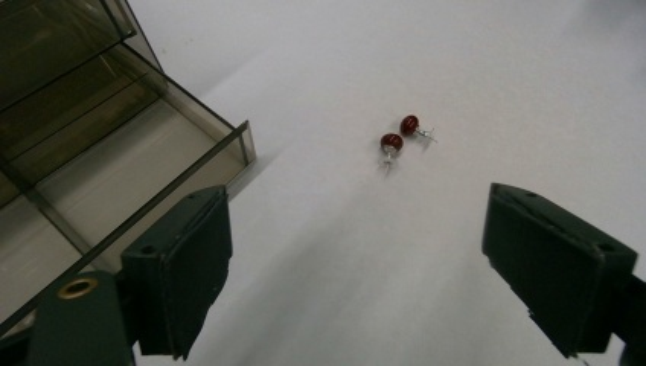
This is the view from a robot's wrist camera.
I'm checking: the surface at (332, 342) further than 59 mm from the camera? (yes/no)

yes

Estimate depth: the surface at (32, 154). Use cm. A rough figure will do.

14 cm

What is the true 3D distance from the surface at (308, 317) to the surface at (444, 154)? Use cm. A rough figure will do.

11 cm

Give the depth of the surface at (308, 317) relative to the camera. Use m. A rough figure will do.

0.13 m

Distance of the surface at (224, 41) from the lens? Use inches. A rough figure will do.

8 in

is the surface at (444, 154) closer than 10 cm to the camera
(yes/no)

no

